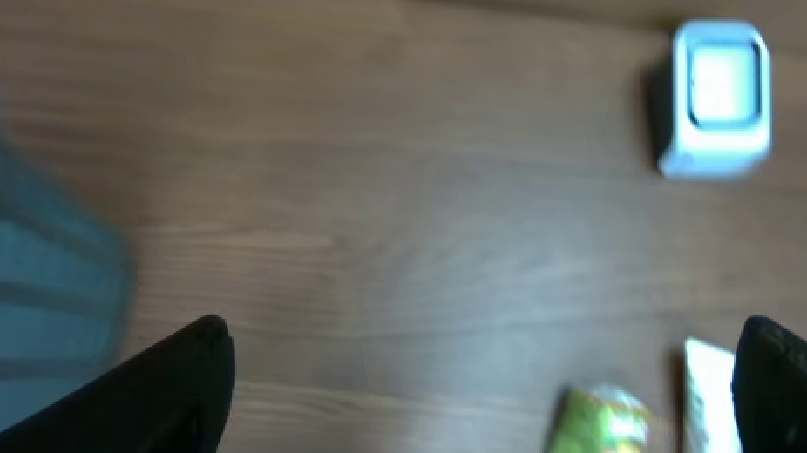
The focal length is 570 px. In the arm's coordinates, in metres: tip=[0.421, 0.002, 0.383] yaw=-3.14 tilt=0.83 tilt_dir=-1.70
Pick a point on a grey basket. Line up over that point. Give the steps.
Grey basket: at (25, 283)
Where the gripper would land: (404, 357)
Gap right in the picture: about -0.201 m
Gap up in the picture: about 0.032 m
Picture right, in the arm's axes = (cos(yaw), sin(yaw)) = (cos(-3.14), sin(-3.14)) = (-1.000, -0.002)
Picture up, in the arm's axes = (-sin(yaw), cos(yaw)) = (0.002, -1.000)
Move = gap right * picture right + gap up * picture up = -0.201 * (-1.000, -0.002) + 0.032 * (0.002, -1.000) = (0.201, -0.032) m
Goal = tip + move = (0.421, 0.002) + (0.201, -0.032) = (0.622, -0.030) m
Distance to move = sqrt(0.201^2 + (-0.032)^2) = 0.204 m
Lined up before moving (within 0.02 m)? 0.204 >= 0.02, so no
